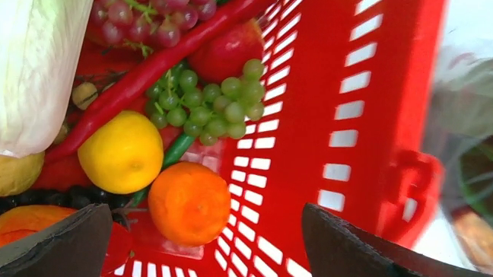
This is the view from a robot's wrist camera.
- For a viewer looking at a mirror reflection of this photo, which item sits on the left-hand side, the yellow round fruit at (122,151) or the red chilli at (249,4)? Format: JSON
- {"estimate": "the red chilli"}
- Always grabbing the leftmost remaining item in view, which of the yellow round fruit at (122,151) or the red chilli at (249,4) gets picked second? Format: JSON
- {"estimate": "the red chilli"}
